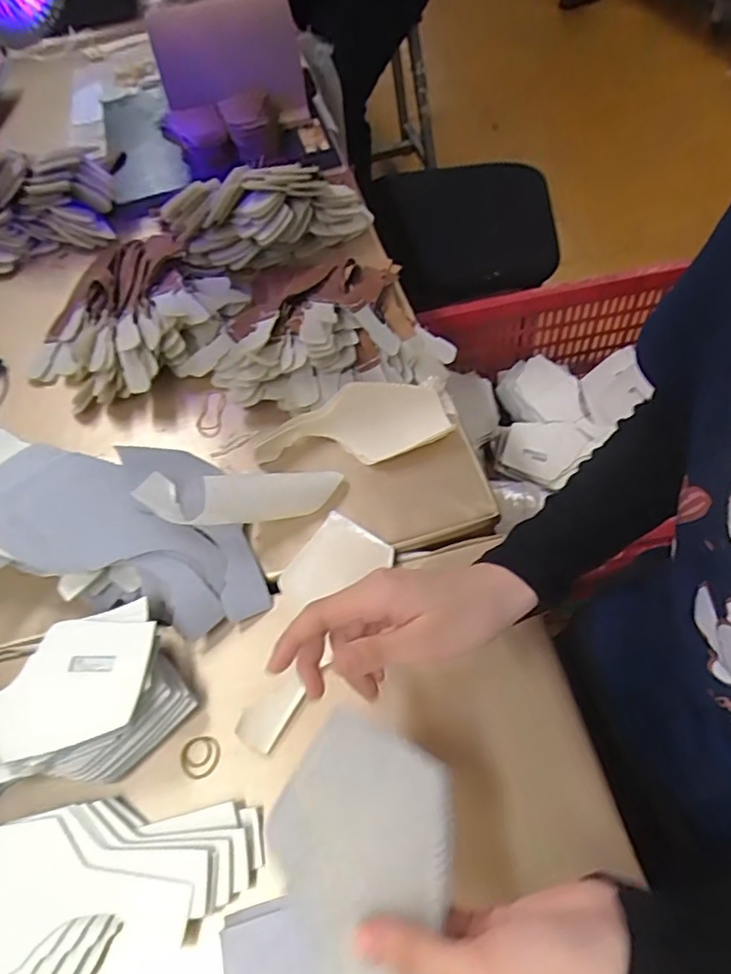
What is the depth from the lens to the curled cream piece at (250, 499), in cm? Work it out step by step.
Edge pixels: (132, 494), (335, 494)
Physical size across the line of sight ≈ 16.9 cm
Size in the image = 335 - 132 = 203 px
Focal length ≈ 600 px
Distance = focal length * physical size / size in the image = 600 * 16.9 / 203 = 50.0 cm
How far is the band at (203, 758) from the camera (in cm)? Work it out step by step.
Edge pixels: (200, 735), (200, 780)
Physical size across the line of sight ≈ 3.1 cm
Size in the image = 780 - 735 = 45 px
Distance = focal length * physical size / size in the image = 600 * 3.1 / 45 = 41.3 cm
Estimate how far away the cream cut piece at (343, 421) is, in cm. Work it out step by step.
Edge pixels: (277, 428), (453, 430)
Physical size across the line of sight ≈ 15.8 cm
Size in the image = sqrt((453 - 277)^2 + (430 - 428)^2) = 176 px
Distance = focal length * physical size / size in the image = 600 * 15.8 / 176 = 53.9 cm
